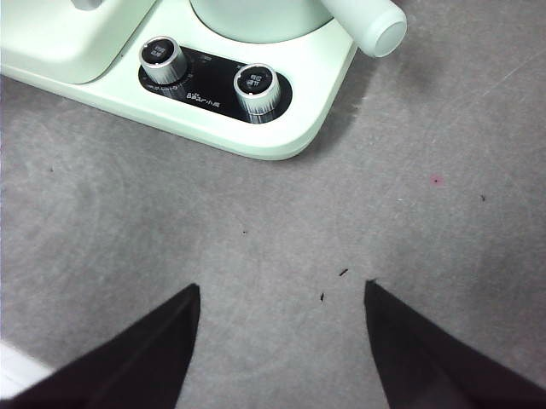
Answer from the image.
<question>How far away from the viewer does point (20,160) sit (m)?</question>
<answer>I'd say 0.377m.</answer>
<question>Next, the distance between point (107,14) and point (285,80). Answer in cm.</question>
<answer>That's roughly 15.6cm.</answer>
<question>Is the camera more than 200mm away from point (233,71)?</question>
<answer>yes</answer>
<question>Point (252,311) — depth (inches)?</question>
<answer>It's 11.6in away.</answer>
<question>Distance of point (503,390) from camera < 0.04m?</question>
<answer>no</answer>
